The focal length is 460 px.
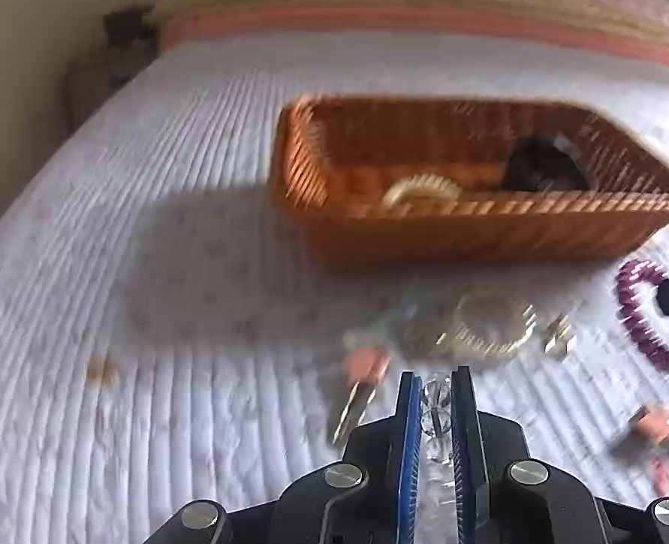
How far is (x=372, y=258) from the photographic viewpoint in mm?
273

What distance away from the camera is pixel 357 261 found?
27.7cm

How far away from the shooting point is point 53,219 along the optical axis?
358mm

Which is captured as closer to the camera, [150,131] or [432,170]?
[432,170]

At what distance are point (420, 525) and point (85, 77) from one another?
1.765 metres

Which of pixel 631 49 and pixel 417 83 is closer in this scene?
pixel 417 83

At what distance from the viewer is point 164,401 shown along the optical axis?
21.4 centimetres

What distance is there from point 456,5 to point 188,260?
1070 millimetres

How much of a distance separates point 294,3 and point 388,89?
60.6 centimetres

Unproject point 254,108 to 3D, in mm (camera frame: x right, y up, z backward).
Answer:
(-104, 196, -538)

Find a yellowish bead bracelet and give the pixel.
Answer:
(492, 327)

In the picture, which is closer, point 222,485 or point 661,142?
point 222,485

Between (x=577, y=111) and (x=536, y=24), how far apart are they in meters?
0.918

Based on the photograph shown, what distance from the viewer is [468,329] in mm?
243

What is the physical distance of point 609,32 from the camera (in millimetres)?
1054

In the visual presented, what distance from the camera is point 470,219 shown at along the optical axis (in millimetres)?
232

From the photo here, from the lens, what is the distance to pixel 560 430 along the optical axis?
0.188 meters

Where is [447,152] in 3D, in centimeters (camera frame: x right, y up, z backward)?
(9.4, 10.3, -38.0)
